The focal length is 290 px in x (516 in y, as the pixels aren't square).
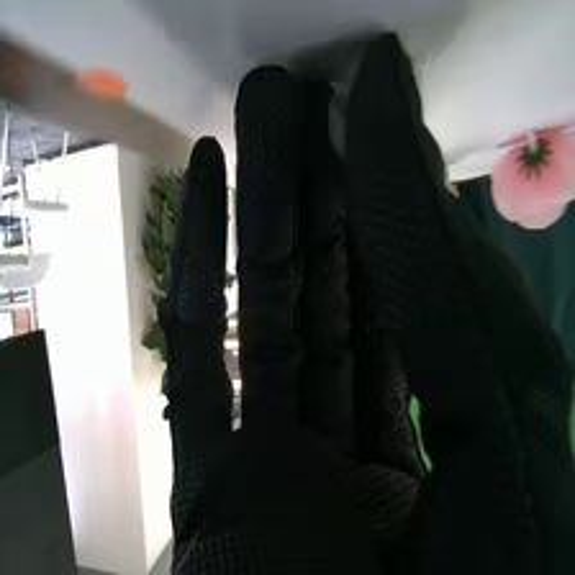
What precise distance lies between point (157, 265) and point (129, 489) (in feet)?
3.508

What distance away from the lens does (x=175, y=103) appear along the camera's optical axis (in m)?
0.108

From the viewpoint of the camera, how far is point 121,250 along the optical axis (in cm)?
231.6

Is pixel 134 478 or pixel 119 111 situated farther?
pixel 134 478

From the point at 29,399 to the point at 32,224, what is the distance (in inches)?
92.40

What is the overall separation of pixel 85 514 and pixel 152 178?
1.736 meters

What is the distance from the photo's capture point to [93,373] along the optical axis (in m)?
2.384

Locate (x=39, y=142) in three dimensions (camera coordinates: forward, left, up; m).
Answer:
(2.391, 2.082, 0.670)

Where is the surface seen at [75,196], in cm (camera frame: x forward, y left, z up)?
(235.5, 175.7, 41.1)

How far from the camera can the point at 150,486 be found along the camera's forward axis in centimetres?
242.8

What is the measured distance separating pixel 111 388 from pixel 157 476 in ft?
1.885

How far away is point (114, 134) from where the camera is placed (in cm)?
12.5

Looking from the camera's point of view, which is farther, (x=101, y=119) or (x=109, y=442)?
(x=109, y=442)

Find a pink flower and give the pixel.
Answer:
[537, 178]

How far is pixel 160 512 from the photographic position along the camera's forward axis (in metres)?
2.524

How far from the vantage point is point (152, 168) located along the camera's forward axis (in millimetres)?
2719

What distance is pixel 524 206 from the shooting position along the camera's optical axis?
195 millimetres
